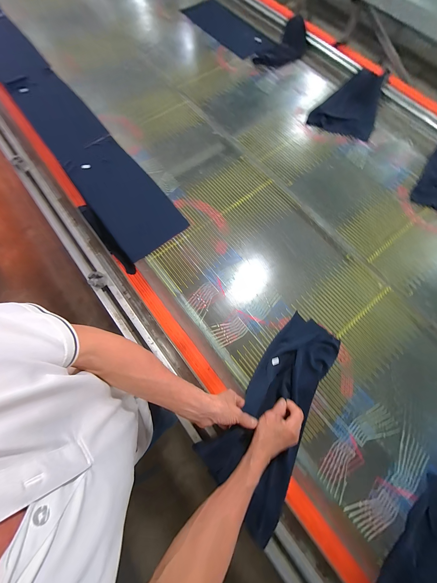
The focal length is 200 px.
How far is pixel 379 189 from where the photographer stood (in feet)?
2.285

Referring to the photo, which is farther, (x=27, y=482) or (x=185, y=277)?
(x=185, y=277)

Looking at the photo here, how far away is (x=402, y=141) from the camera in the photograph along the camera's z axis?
2.555 ft

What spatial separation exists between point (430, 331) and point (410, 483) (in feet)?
1.216

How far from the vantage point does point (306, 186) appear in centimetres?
69.1

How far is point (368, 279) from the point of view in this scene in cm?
59.0

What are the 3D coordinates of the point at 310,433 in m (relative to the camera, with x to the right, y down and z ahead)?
(0.214, 0.331, 0.476)

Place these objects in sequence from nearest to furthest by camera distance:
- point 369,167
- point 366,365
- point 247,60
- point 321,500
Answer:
point 321,500 < point 366,365 < point 369,167 < point 247,60

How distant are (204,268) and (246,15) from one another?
188.5 centimetres

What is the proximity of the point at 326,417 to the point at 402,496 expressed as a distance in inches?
7.95

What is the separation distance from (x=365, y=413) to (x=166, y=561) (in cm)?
48.1

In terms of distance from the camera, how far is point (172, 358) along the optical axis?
1.699ft

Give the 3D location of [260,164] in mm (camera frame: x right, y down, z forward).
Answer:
(145, -445, 711)

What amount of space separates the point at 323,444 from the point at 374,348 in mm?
273

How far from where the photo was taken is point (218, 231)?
25.13 inches

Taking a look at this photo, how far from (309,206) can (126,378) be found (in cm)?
70.0

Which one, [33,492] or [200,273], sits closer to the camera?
[33,492]

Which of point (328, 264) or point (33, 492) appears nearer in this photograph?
point (33, 492)

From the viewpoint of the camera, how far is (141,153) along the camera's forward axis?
0.740 m

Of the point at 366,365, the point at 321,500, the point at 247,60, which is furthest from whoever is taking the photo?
the point at 247,60

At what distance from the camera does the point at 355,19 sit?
1.343 m

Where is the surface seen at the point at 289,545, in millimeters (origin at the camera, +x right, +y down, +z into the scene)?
(138, 496, 397)

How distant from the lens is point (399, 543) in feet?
1.359
